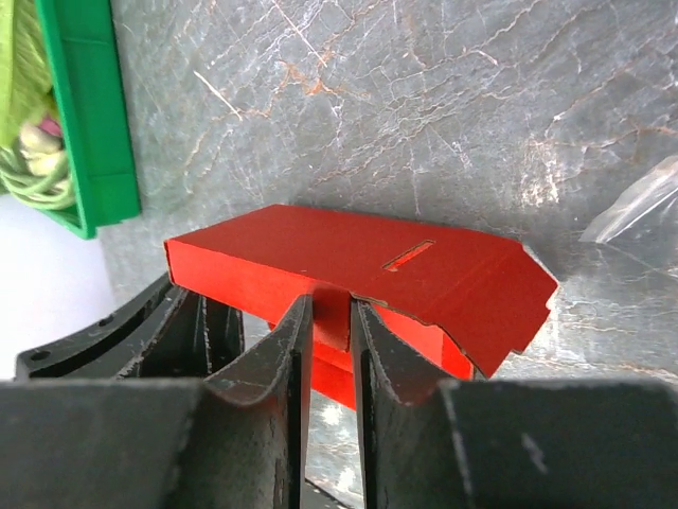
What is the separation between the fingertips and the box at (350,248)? 3.3 cm
